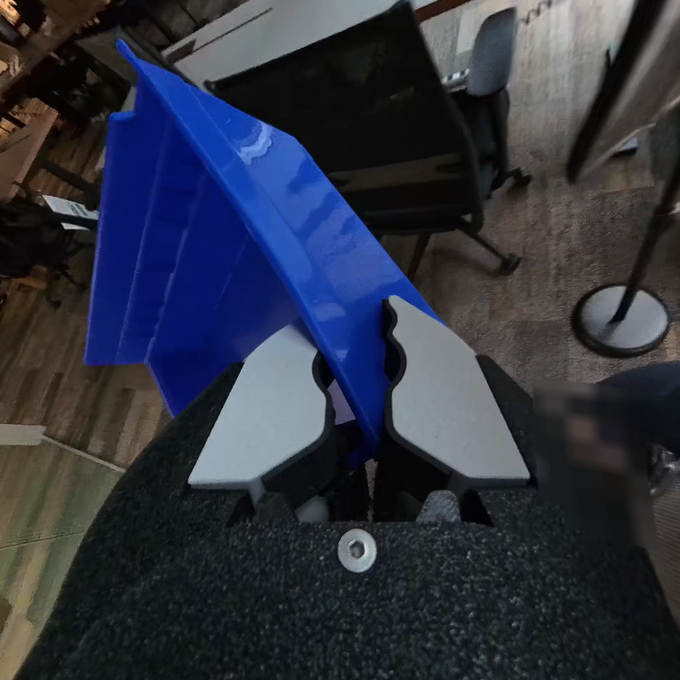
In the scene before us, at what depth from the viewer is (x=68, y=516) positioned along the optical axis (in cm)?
215.0

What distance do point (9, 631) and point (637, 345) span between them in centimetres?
348.3

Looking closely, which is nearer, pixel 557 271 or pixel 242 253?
pixel 242 253

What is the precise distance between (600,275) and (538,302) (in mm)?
204

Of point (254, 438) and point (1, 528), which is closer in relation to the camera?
point (254, 438)

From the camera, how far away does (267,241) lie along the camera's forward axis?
0.364ft

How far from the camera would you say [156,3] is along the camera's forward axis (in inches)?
148.35

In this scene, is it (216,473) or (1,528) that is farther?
(1,528)

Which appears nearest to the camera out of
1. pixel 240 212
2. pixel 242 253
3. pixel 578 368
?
pixel 240 212

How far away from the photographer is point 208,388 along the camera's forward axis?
3.48 inches

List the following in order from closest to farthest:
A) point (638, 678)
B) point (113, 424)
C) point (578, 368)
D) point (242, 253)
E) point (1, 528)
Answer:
1. point (638, 678)
2. point (242, 253)
3. point (578, 368)
4. point (113, 424)
5. point (1, 528)

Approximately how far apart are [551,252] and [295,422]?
4.468 ft

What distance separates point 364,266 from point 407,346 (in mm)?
65

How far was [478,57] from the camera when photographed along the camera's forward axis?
2.257 ft

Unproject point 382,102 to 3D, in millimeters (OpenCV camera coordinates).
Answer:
(86, -467, 614)

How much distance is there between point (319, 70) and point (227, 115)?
563 millimetres

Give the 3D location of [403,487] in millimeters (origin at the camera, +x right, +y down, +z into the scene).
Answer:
(15, 33, 76)

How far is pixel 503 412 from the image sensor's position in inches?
2.96

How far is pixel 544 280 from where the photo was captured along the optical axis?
112.1cm

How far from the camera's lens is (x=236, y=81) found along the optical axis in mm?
647

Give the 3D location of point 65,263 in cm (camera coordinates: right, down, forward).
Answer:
(-268.8, -76.1, 334.7)

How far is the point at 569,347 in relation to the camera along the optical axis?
1031mm

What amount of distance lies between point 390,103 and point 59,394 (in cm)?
313.5
